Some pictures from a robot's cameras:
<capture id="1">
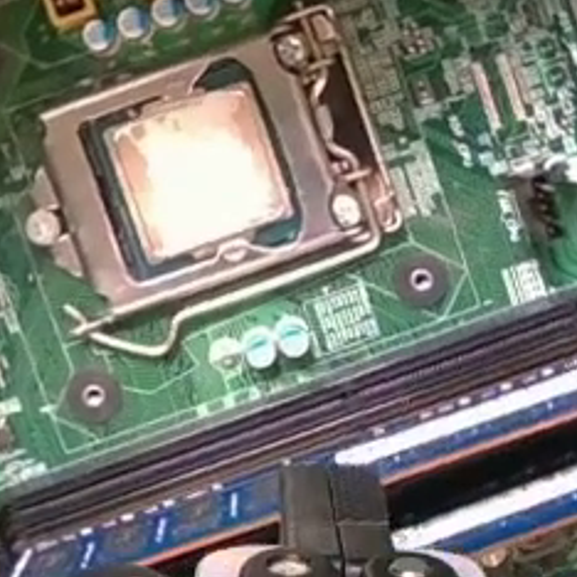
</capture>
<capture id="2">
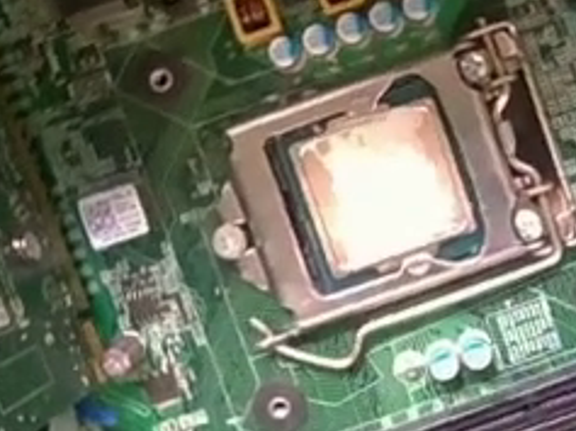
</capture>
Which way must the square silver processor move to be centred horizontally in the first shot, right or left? Right.
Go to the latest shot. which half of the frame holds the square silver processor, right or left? Right.
